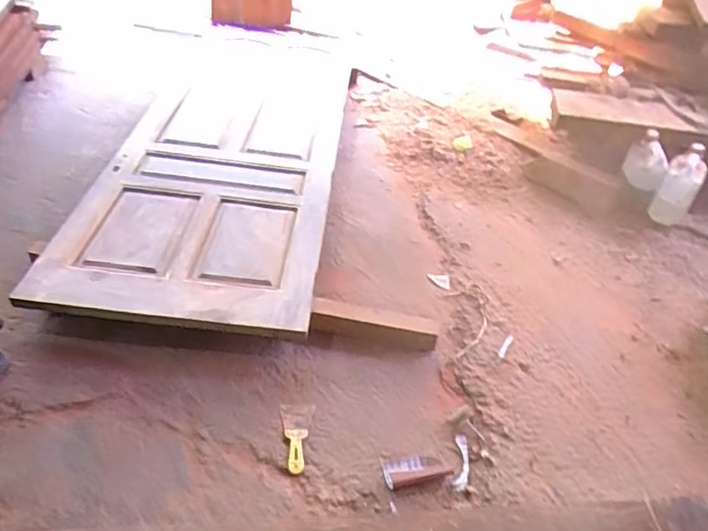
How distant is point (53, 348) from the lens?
1.63 m

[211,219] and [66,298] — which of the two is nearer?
[66,298]

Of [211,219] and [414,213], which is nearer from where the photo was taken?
[211,219]

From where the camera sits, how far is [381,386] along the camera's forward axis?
1.62 metres

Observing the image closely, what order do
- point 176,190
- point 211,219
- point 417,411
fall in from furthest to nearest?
point 176,190, point 211,219, point 417,411

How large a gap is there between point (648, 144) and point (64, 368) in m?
2.15

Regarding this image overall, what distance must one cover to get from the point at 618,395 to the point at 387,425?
2.222 feet

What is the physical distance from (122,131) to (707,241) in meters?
2.42

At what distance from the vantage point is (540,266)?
1999 mm

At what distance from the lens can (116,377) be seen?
157.4 centimetres

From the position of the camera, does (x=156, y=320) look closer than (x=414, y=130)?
Yes

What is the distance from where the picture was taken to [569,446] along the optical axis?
4.955 feet

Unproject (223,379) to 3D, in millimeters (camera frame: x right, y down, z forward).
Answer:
(-367, 319, 1591)

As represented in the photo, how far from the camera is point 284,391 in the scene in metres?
1.60

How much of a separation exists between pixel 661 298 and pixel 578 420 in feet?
2.06

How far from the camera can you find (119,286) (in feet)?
5.45

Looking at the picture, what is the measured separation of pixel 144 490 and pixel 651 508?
114.8cm

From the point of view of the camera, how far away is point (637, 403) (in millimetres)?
1612

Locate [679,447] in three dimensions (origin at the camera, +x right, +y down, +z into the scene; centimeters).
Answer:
(86.9, 48.6, 152.1)

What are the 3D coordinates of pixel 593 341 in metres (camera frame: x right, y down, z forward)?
(0.731, 0.231, 1.737)

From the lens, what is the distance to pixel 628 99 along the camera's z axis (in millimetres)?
2385

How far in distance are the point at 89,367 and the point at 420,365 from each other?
3.099 ft

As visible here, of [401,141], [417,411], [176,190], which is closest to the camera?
[417,411]
